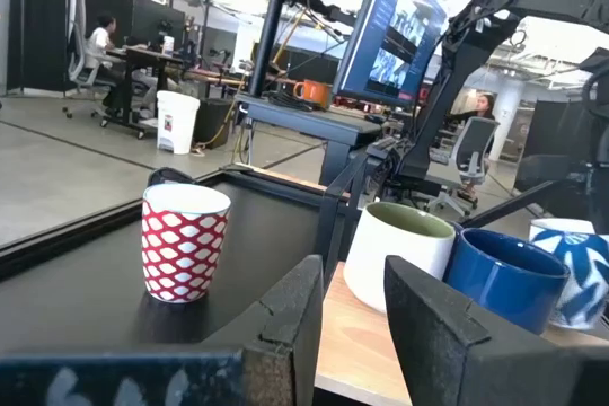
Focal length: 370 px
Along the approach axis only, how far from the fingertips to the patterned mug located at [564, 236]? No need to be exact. Approx. 10 in.
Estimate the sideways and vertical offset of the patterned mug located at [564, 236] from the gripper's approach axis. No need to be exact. Right: 10 in, then down: 4 in.
